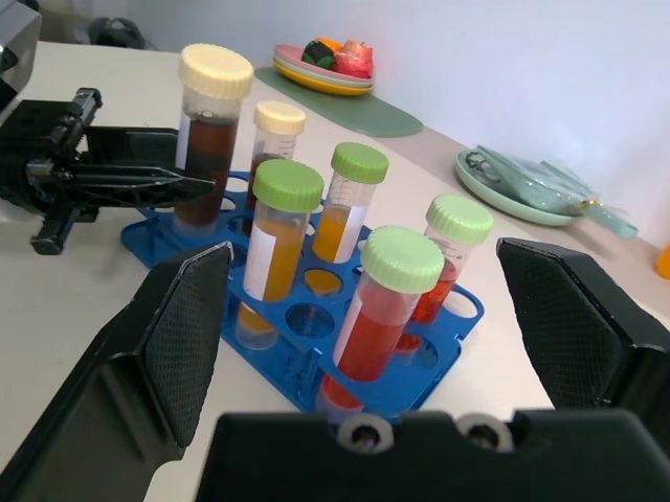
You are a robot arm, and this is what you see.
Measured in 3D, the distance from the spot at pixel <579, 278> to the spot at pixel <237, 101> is 20.4 cm.
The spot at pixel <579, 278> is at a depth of 7.3 cm.
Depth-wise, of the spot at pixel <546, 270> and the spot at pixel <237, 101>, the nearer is the spot at pixel <546, 270>.
